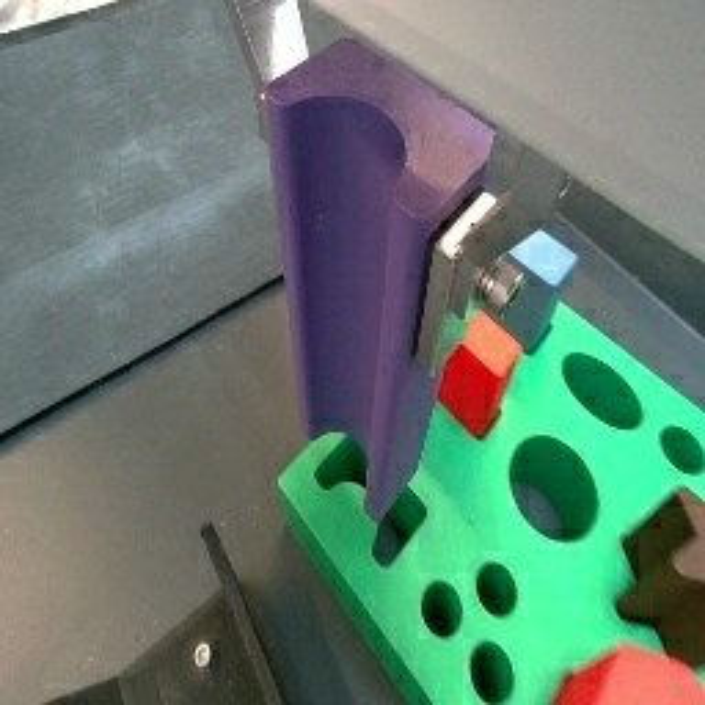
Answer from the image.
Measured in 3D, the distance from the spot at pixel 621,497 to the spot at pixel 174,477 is thirty centimetres.
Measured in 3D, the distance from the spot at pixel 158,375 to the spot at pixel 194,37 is twenty-three centimetres.
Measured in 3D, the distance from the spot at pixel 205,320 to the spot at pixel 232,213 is eight centimetres.
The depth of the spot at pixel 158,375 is thirty-six centimetres.
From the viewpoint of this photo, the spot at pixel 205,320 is thirty-eight centimetres away.
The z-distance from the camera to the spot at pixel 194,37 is thirty-eight centimetres.
